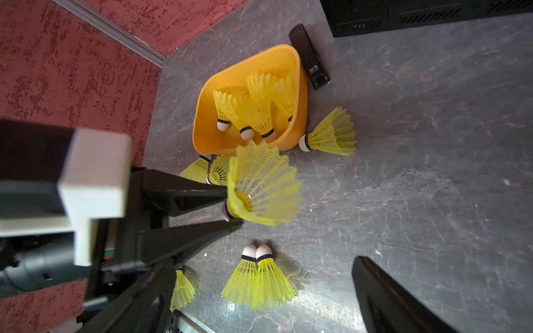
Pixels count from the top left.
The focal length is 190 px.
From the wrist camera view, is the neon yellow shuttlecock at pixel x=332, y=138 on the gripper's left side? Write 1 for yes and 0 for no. 0
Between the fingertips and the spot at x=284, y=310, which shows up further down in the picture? the spot at x=284, y=310
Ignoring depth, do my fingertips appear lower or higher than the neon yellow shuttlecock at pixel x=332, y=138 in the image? lower
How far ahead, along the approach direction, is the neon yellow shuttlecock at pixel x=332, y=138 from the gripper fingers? 166 millimetres
